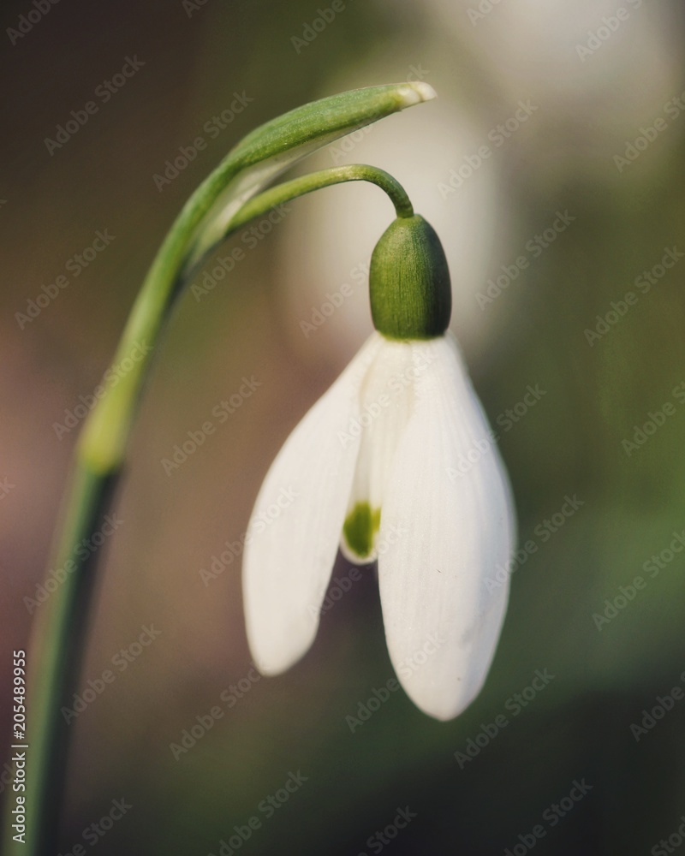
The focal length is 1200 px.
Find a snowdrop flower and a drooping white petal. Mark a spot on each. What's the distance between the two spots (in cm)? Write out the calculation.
Snowdrop flower: at (390, 493), depth ≈ 7.4 cm
Drooping white petal: at (443, 542), depth ≈ 7.3 cm
Offset in the image plane ≈ 0.4 cm
Depth offset = 7.4 - 7.3 = 0.1 cm
Straight-line distance = √(offset in the image plane² + depth offset²) = √(0.4² + 0.1²) = 0.4 cm
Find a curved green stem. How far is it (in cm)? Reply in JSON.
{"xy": [324, 182], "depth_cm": 7.3}
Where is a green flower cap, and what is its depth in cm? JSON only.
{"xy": [410, 282], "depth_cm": 7.4}
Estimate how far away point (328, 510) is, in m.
0.076
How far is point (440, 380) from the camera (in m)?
0.075
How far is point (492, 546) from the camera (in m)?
0.073
